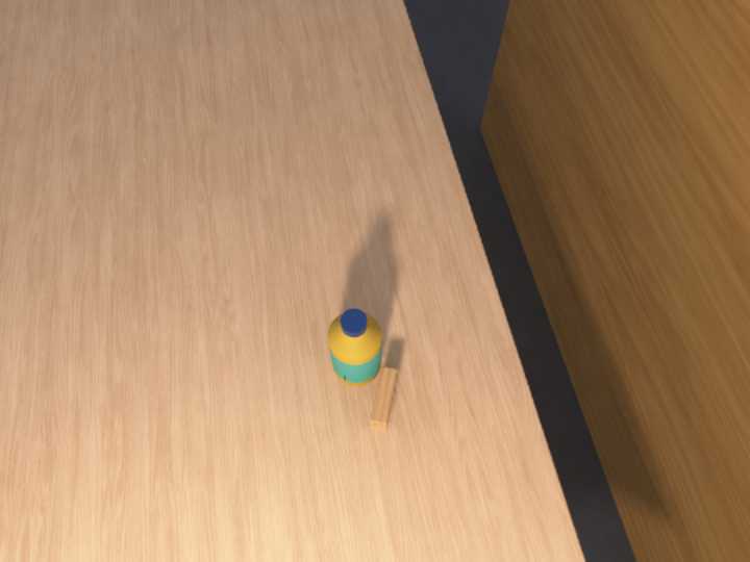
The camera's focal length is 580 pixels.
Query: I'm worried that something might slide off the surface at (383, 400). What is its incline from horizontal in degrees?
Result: About 0 degrees
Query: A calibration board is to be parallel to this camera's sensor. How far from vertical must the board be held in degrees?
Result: About 62 degrees
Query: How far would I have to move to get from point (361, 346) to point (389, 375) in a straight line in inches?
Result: About 2.9 in
